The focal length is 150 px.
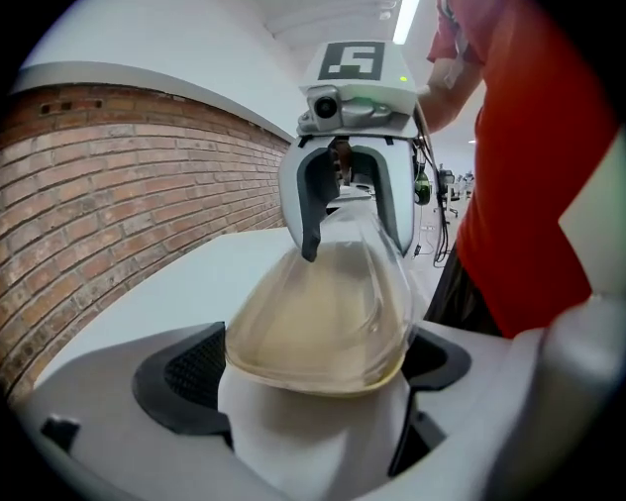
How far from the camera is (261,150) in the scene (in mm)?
1107

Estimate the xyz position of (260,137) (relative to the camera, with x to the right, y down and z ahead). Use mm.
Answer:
(-448, -984, 1079)

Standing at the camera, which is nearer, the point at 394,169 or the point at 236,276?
the point at 394,169

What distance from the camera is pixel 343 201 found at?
129.5cm

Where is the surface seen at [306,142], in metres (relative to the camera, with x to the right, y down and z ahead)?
(-0.006, -0.104, 0.125)

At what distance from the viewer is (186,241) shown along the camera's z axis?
1.767 ft

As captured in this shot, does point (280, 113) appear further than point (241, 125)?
Yes

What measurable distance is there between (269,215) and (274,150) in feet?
2.302

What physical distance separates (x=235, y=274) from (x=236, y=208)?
72.2 cm

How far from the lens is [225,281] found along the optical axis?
0.269m

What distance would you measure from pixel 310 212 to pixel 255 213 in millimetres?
1048

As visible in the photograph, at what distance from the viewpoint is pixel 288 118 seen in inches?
49.86

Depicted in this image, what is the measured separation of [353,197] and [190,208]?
117.3cm

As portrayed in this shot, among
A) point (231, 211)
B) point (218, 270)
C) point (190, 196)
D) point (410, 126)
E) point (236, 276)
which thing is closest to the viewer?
point (410, 126)

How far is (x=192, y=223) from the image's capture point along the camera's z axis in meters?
0.570

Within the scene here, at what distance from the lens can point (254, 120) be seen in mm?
853

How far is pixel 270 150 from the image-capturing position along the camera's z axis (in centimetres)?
124.5

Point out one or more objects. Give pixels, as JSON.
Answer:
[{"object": "bottle", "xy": [317, 325]}]
